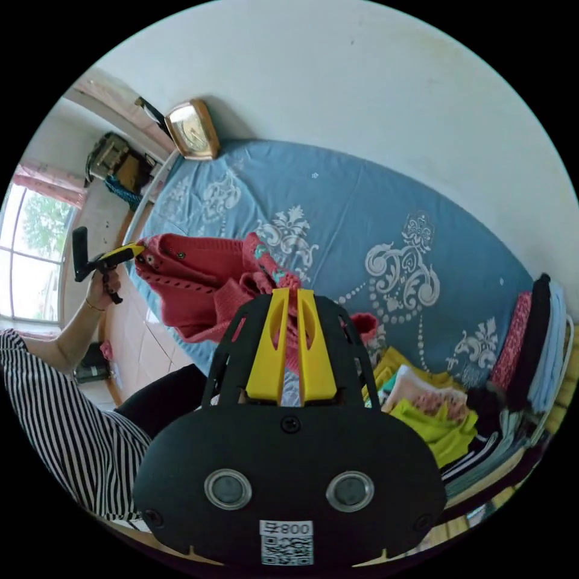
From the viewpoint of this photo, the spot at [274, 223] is 19.8 in away.
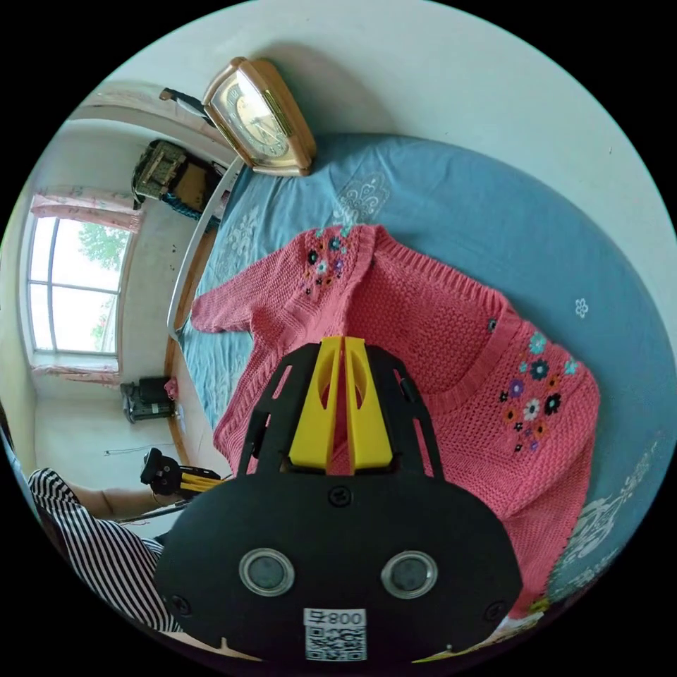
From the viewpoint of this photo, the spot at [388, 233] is 10.3 in away.
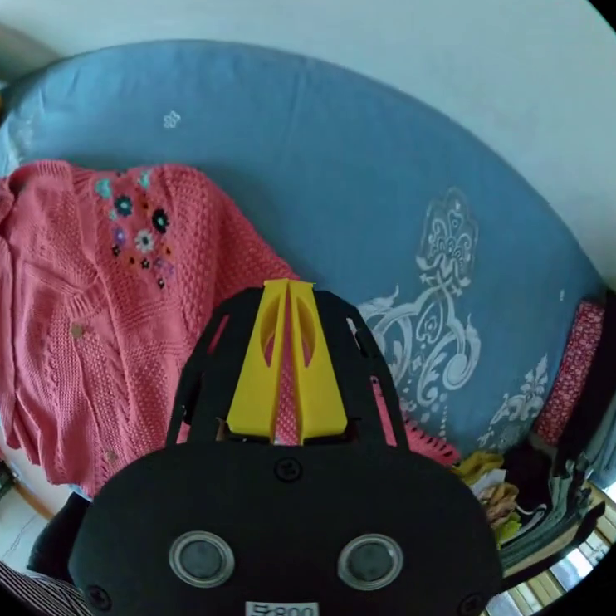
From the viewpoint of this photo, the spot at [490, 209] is 10.0 in away.
